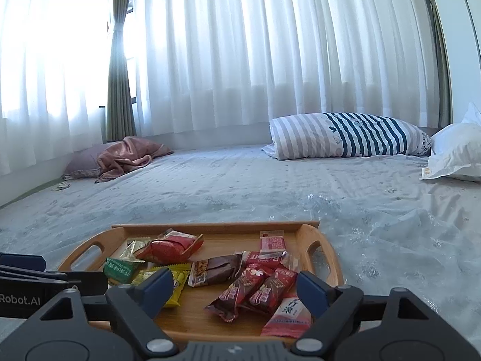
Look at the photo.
Check the length of the brown bar. Use centimeters. -> 6.5 cm
In this picture, how far from the camera is the green packet seen at 119,266 in centimeters? -> 30.8 cm
what is distance between the red packet seen at 166,249 and the wooden tray seen at 324,246
Use centimeters. -> 20.2 cm
Tell me how far into the scene the wooden tray sits, measured from the camera. Use centimeters. -> 30.5 cm
distance camera the brown bar
Use centimeters. -> 30.0 cm
